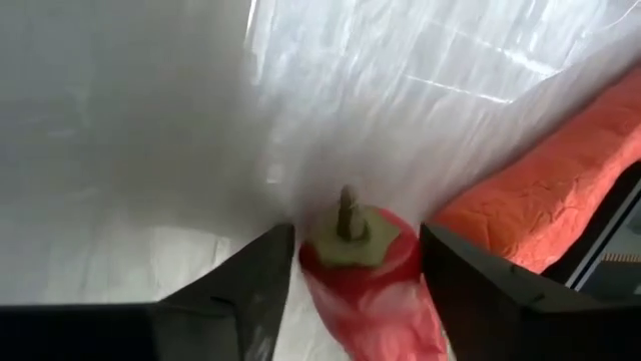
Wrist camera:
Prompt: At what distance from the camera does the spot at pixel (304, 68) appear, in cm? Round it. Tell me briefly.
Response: From the viewpoint of this photo, the spot at pixel (304, 68) is 8 centimeters away.

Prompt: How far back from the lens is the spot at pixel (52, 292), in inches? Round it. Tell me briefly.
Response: The spot at pixel (52, 292) sits 3 inches from the camera.

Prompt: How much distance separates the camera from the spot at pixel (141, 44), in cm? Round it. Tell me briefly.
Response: The spot at pixel (141, 44) appears at a camera distance of 7 centimeters.

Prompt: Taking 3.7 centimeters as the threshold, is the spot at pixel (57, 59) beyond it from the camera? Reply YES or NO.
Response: YES

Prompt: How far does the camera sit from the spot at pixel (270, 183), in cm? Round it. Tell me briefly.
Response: In this image, the depth of the spot at pixel (270, 183) is roughly 9 centimeters.

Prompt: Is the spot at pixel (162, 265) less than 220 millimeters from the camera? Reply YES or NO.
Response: YES

